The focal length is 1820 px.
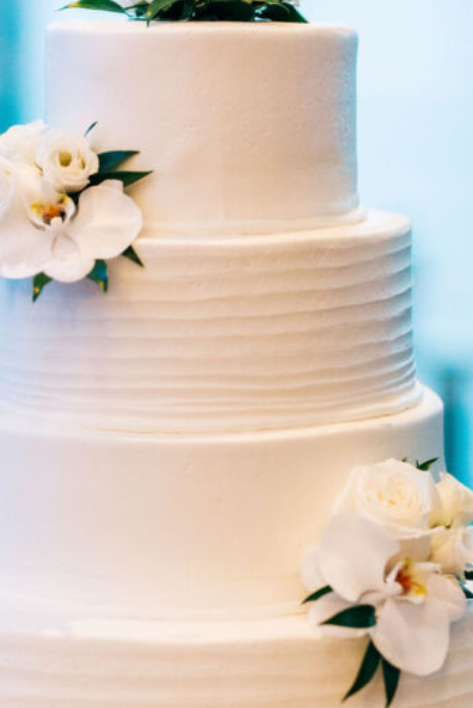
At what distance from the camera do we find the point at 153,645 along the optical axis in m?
2.24

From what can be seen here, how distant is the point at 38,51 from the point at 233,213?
1.99 meters

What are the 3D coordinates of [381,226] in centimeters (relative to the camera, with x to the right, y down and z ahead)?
(20, -18, 253)

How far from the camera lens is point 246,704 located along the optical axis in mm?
2254

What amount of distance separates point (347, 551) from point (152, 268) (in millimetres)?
435

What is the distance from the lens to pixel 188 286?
2328mm

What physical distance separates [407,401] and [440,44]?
6.46ft

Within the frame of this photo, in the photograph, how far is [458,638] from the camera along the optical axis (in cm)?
241

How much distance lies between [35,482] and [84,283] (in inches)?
10.6

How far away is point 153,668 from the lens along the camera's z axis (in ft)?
7.36

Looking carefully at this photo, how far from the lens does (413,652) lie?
2.30m

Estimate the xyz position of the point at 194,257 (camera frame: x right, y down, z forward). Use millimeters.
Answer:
(-54, -124, 2324)

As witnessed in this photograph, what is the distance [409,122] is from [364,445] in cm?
207

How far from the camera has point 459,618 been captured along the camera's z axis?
241 cm

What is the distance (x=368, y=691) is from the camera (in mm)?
2311

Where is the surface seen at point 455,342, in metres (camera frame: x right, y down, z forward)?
(0.53, -0.03, 4.46)

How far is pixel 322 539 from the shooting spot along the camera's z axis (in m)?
2.31

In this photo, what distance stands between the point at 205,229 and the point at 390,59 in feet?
6.75
